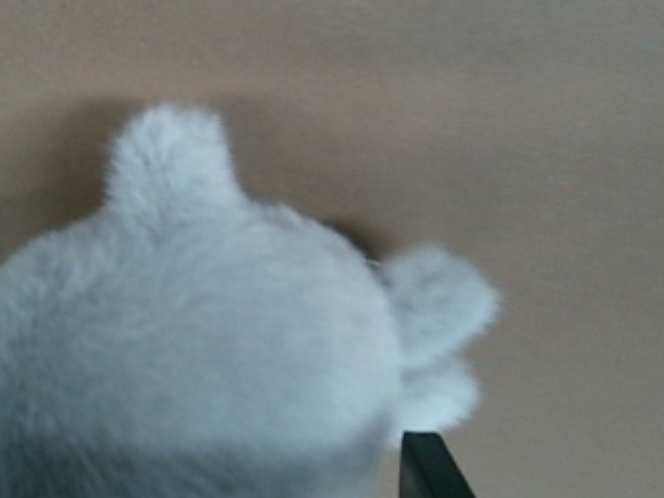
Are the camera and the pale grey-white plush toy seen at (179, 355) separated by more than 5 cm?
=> yes
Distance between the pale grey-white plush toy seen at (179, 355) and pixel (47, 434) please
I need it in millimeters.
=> about 24 mm
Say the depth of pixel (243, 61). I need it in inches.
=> about 6.3 in
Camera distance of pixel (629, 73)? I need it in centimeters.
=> about 18.6 cm
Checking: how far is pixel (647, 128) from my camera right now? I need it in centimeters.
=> about 19.4 cm
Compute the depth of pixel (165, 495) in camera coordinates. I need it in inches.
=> about 4.7 in
